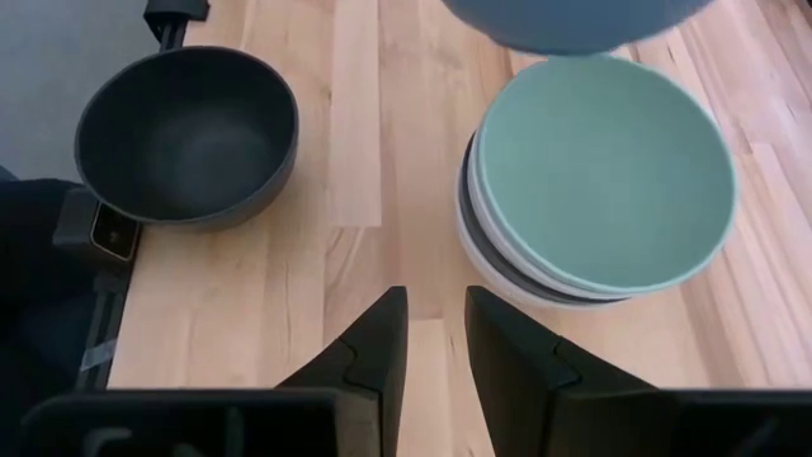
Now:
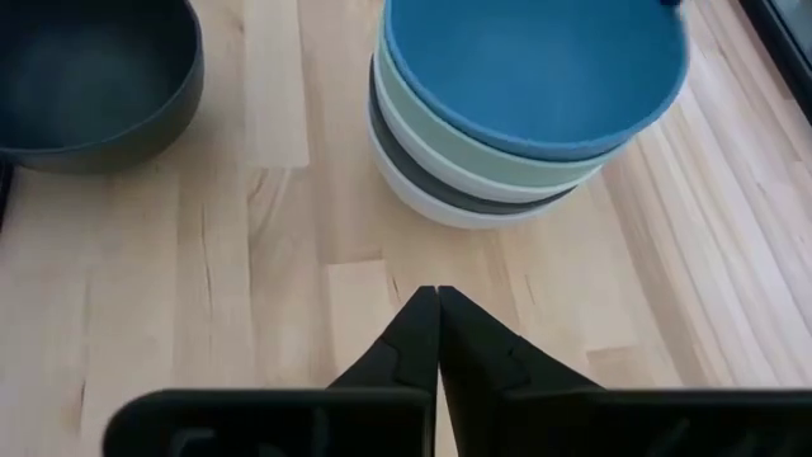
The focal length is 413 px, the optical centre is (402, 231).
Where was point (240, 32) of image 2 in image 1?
[327, 100]
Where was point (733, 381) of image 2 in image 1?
out of view
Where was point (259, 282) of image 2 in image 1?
[331, 332]
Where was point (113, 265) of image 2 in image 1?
[212, 308]
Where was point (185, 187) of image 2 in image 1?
[274, 241]
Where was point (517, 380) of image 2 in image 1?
on the gripper
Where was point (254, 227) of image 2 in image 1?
[329, 281]
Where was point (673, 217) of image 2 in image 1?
[743, 293]
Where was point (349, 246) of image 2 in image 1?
[412, 304]
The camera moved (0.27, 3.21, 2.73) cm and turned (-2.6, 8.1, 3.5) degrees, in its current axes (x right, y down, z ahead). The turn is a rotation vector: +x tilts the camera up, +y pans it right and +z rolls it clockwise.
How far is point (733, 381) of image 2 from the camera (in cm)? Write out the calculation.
In image 1: out of view, so can't triangulate
Depth ≈ 30.8 cm
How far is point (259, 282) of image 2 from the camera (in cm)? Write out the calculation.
In image 1: (331, 332)
Lens distortion: small
Without the rotation = (331, 332) rotated by (2.6, -8.1, -3.5) degrees = (276, 321)
Parallax in y = 321 - 282 = 39 px
Pixels from centre = 321 - 231 = 90 px
Depth = (focal length × move down - pixels from centre × move ahead) / parallax = (413 × 3.21 - 90 × 2.73) / 39 = (1325.73 - 245.7) / 39 = 1080.03 / 39 = 27.7 cm
